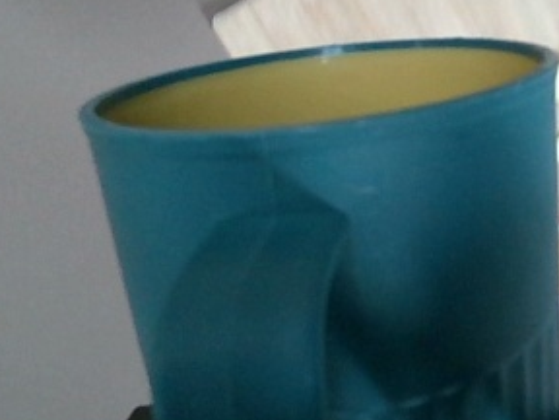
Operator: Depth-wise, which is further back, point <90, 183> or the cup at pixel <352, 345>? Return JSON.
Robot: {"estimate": "point <90, 183>"}
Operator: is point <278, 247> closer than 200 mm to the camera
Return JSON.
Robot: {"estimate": true}
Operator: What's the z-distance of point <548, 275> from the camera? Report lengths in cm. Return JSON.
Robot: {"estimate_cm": 12.3}
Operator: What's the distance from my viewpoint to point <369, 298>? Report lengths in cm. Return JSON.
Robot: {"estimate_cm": 10.8}
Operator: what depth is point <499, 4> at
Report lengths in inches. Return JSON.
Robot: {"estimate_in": 14.6}
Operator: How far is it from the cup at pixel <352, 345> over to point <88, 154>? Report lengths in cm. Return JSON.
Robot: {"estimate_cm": 30.9}
